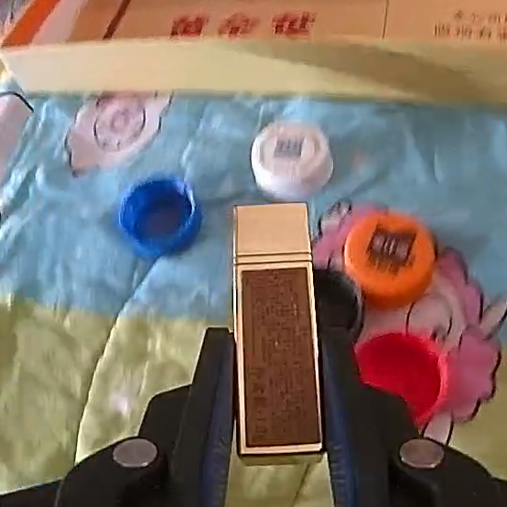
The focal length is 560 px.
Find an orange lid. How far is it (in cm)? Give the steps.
Pixel: (390, 248)
Edges: (389, 212), (389, 307)
Size in the image = 307 - 212 = 95 px
True size: about 3.2 cm
Distance = focal length * true size / size in the image = 560 * 3.2 / 95 = 18.9 cm
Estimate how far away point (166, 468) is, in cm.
7.8
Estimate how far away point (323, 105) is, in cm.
23.0
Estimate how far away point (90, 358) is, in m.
0.189
